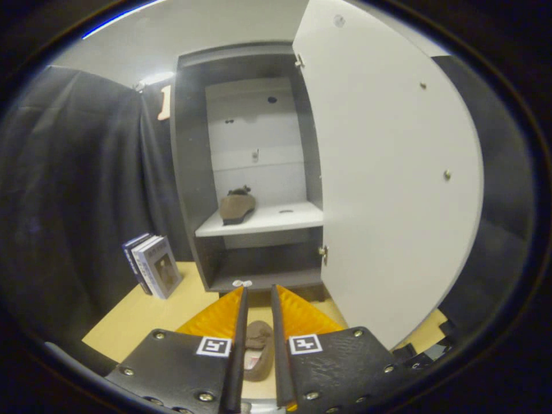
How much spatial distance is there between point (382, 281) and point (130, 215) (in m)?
1.016

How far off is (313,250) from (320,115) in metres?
0.528

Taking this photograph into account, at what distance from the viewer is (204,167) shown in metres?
0.574

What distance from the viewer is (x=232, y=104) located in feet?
2.072

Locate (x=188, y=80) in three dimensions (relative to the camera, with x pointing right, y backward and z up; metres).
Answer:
(-0.266, -0.423, 0.478)

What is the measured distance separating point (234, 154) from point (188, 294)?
25.23 inches

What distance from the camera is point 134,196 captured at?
0.752 meters

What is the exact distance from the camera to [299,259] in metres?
0.626

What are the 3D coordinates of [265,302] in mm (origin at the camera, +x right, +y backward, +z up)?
(-28, -556, -367)

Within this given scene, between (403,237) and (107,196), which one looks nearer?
(403,237)

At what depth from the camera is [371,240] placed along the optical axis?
26.3 centimetres

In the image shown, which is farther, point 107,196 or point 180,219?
point 180,219

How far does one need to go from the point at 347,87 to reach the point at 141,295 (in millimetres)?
983

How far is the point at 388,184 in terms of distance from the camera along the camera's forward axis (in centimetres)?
21.2

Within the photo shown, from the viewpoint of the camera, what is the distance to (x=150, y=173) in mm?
809

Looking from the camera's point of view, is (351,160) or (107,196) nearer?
(351,160)

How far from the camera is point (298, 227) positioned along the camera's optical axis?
45.9 cm

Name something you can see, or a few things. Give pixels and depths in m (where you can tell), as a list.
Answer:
- cabinet door (394,189): 0.201 m
- shoe cabinet (186,172): 0.427 m
- brown shoe (258,357)
- white shelf (284,221): 0.477 m
